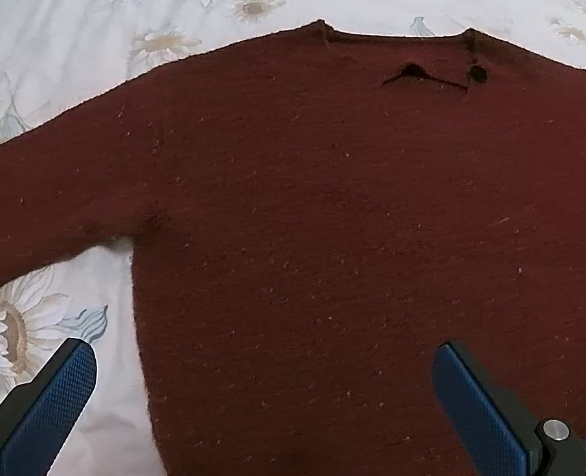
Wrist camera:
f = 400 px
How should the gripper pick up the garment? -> Pinch a fold of the fabric gently and lift slowly, so the cloth isn't snagged or stretched.
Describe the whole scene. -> A dark reddish-brown garment is spread out on a pale cloth printed with daisy-like flowers, with one sleeve stretching to the left and the neckline at the top. Two gripper fingers with blue ridged surfaces reach in from the bottom of the view.
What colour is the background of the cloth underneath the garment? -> It is white or off-white.
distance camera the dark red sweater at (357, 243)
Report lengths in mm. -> 273mm
